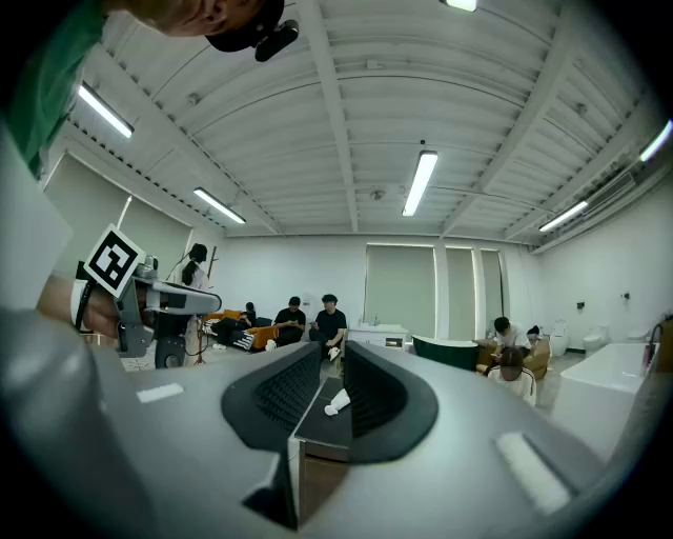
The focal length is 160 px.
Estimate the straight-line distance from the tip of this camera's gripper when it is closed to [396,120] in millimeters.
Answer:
1875

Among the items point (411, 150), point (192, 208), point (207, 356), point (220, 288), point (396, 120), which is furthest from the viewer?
point (220, 288)

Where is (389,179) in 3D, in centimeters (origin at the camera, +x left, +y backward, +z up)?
(-77.2, -195.2, 114.0)

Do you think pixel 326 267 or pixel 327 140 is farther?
pixel 326 267

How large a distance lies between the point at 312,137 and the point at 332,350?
252.5 cm

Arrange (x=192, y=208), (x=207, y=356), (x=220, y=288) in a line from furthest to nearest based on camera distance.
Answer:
(x=220, y=288), (x=192, y=208), (x=207, y=356)

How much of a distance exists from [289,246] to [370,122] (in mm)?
2944

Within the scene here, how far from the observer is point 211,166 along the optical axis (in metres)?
1.727

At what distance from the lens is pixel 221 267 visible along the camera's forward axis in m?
3.826

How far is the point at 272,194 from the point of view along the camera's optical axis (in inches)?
96.83

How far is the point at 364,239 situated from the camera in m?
3.417

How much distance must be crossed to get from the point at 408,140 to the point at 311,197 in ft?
5.399

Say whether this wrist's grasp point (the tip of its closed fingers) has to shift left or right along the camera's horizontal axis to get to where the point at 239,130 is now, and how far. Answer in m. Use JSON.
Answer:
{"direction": "left", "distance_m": 1.015}

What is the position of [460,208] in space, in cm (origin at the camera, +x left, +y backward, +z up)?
(-208.9, -213.7, 89.7)

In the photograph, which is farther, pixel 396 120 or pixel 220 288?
pixel 220 288

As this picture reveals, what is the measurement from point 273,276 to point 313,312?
4.116 ft

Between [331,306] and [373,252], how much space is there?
153.6 cm

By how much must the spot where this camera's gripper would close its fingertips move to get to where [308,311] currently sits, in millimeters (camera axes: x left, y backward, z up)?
(468, -2974, -887)

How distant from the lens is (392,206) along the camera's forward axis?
2556 mm

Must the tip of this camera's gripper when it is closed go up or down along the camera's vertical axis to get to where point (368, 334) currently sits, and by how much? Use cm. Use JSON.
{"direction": "down", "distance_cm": 108.5}

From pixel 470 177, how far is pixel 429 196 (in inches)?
26.21

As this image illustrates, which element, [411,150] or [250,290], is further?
[250,290]

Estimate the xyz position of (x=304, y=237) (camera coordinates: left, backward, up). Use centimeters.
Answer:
(65.3, -364.9, 61.1)

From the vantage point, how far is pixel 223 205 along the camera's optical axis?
2.245 metres

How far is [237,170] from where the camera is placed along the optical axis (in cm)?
189.1

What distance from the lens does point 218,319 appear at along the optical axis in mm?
3111

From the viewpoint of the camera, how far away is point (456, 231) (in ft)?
9.095
